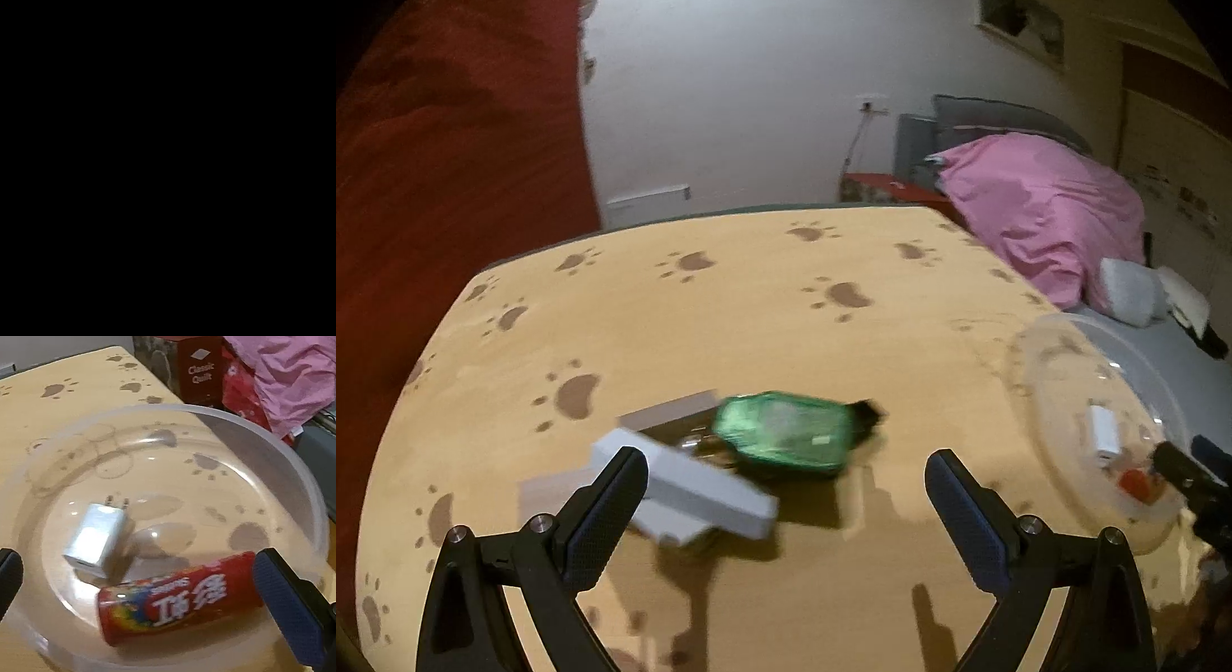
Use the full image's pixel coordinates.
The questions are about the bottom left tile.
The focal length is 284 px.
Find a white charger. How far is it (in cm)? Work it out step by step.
Pixel: (99, 540)
Endpoints: (78, 526), (119, 540)
Apparent span = √((119 - 78)² + (540 - 526)²) = 43 px
Physical span ≈ 2.8 cm
Distance = focal length · physical span / apparent span = 284 · 2.8 / 43 = 18.5 cm
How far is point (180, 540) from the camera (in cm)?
18.9
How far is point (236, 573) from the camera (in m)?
0.133
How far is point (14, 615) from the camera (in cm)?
12.4
